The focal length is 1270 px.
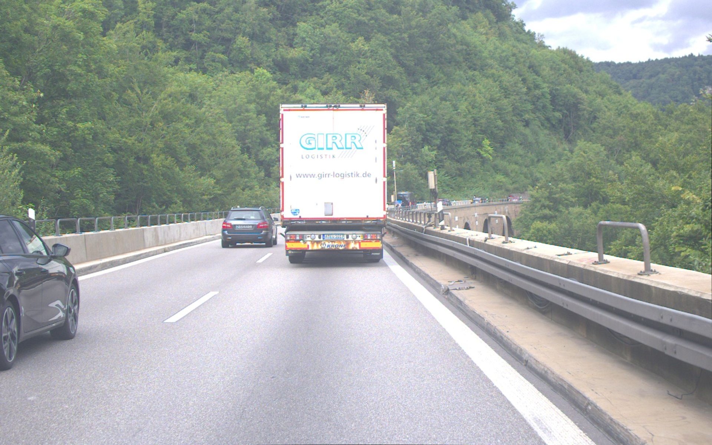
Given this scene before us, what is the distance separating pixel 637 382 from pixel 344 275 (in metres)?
19.2

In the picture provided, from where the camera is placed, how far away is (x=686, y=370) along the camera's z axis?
8.35 meters

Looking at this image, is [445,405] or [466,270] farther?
[466,270]

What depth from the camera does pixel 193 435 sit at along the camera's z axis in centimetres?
865

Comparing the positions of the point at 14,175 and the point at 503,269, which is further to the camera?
the point at 14,175

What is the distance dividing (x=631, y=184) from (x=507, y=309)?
2153 centimetres

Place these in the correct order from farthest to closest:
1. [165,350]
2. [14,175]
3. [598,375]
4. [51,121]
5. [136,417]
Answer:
[51,121] → [14,175] → [165,350] → [598,375] → [136,417]

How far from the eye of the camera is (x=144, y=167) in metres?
73.9

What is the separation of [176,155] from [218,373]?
65352 mm

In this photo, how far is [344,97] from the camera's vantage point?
1164 inches

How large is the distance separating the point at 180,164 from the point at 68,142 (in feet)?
53.0

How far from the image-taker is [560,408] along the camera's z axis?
9.68 metres

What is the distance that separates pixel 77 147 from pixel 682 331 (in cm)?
5864

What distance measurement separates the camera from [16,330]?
1002cm

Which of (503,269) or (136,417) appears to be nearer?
(136,417)

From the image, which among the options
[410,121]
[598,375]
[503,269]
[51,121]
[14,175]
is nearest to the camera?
[598,375]

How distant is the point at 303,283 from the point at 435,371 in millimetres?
14226

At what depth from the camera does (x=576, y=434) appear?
28.1 feet

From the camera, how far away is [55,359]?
1313 cm

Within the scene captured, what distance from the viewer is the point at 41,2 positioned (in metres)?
74.2

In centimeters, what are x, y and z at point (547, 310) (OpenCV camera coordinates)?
(230, 109, 1505)

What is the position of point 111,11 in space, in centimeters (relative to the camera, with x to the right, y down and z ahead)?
(-1144, -971, 6014)

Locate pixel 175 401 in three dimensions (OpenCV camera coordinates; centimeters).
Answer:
(-143, 146, 1023)
